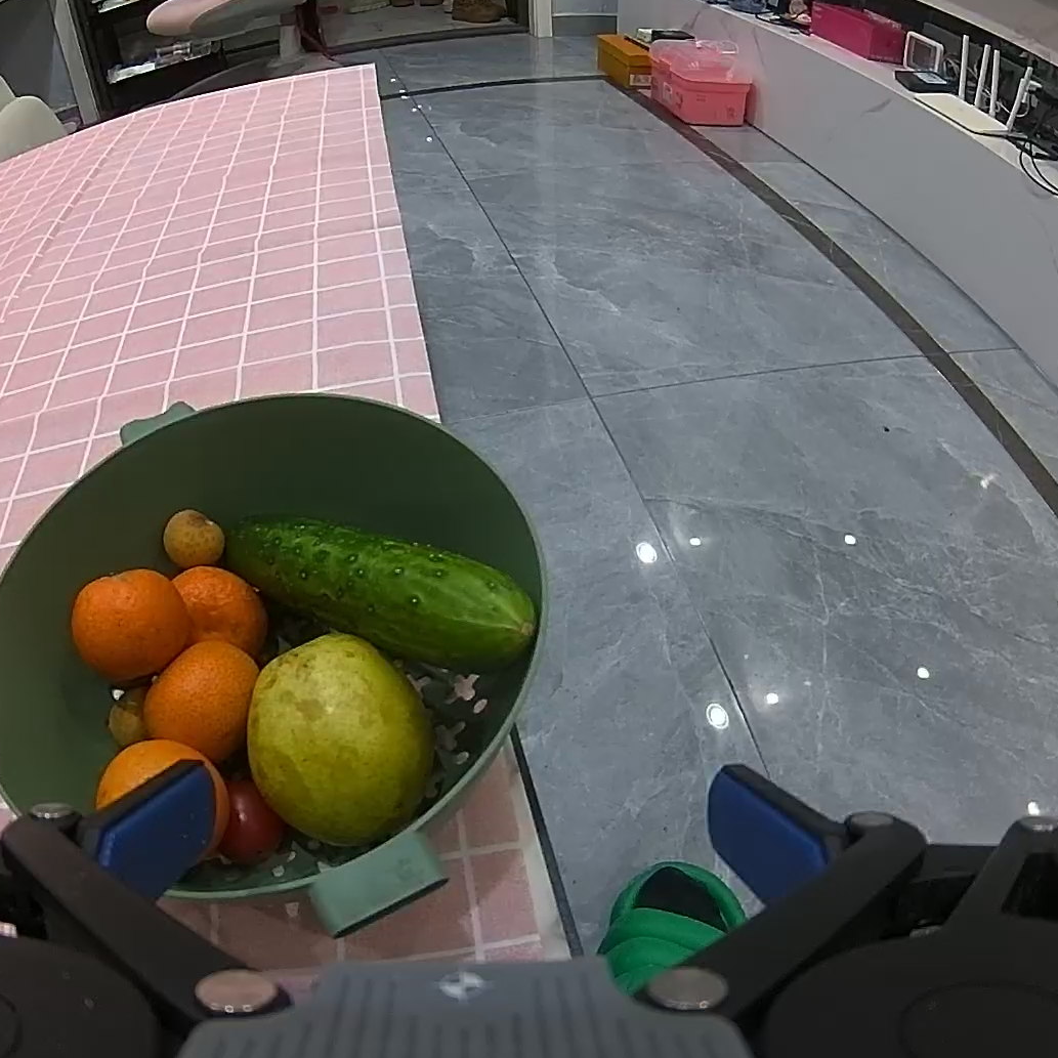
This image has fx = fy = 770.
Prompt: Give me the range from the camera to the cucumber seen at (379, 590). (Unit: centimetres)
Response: 24.0 cm

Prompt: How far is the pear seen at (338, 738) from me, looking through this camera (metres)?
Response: 0.227 m

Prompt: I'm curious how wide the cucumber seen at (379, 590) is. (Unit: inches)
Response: 1.4 in

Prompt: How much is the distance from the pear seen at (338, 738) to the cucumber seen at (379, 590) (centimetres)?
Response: 4.8 cm

